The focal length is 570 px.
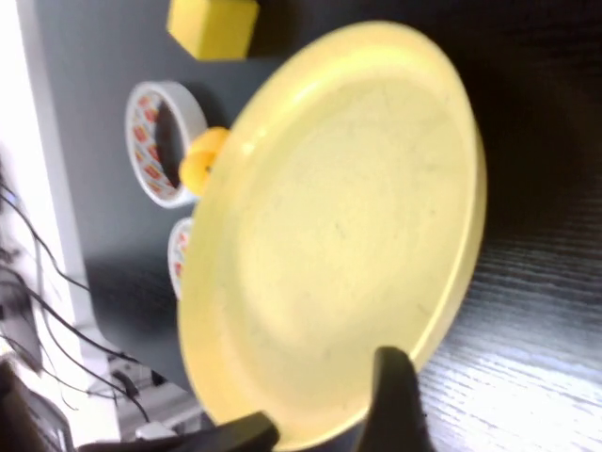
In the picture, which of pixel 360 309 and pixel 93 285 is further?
pixel 93 285

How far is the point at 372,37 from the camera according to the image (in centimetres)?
24.7

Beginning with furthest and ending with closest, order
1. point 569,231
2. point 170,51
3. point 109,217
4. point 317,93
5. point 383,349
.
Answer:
point 109,217 > point 170,51 > point 317,93 > point 569,231 > point 383,349

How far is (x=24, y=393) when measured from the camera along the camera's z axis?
3.458 ft

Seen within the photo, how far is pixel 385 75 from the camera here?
0.253m

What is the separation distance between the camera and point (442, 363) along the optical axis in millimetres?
289

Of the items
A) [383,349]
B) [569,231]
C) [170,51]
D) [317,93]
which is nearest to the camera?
[383,349]

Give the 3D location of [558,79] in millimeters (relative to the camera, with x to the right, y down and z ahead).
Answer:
(97, -59, 215)

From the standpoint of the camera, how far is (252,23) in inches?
13.15

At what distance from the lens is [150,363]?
22.86 inches

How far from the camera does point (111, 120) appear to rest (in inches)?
19.75

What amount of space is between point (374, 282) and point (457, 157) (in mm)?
66

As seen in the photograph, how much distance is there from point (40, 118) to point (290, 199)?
43.9 cm

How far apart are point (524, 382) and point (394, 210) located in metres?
0.097

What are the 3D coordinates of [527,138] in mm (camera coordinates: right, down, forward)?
(91, -40, 229)

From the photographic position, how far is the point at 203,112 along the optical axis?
15.53 inches

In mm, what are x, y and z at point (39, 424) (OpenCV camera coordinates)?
(-465, 333, 1032)

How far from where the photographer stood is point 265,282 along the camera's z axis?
31.5 cm

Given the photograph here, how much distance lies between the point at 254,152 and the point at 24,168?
1.652 ft

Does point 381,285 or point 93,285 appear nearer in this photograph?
point 381,285

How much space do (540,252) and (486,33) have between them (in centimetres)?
9.1

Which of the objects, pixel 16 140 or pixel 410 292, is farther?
pixel 16 140

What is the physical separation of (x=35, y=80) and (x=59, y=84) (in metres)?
0.065
